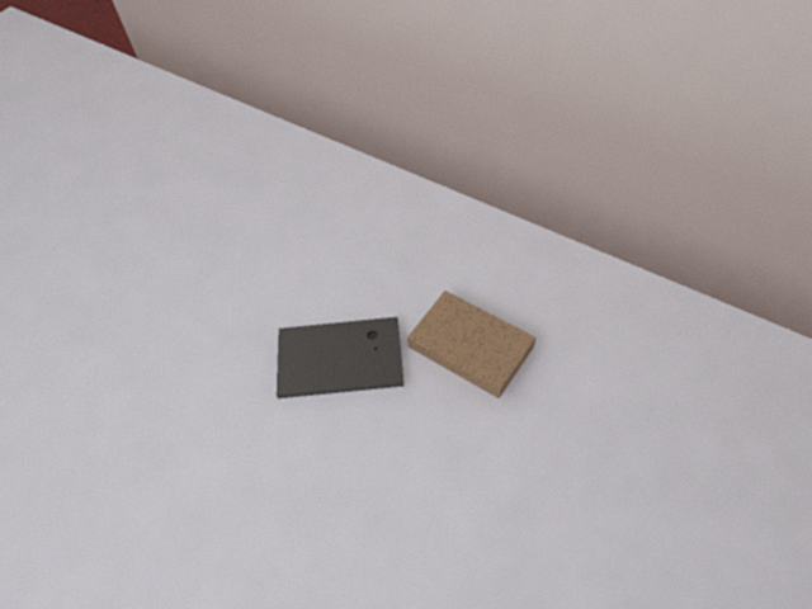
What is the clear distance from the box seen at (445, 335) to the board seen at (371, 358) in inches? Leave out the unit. 0.3
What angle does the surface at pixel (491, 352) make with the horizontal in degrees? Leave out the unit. 0
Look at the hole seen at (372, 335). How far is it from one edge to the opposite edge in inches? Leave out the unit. 0.5
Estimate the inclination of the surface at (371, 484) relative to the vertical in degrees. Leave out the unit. 90
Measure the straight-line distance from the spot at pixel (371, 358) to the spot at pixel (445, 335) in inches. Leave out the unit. 3.5
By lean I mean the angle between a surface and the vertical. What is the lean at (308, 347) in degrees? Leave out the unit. 90
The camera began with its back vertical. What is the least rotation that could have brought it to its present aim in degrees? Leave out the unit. 55
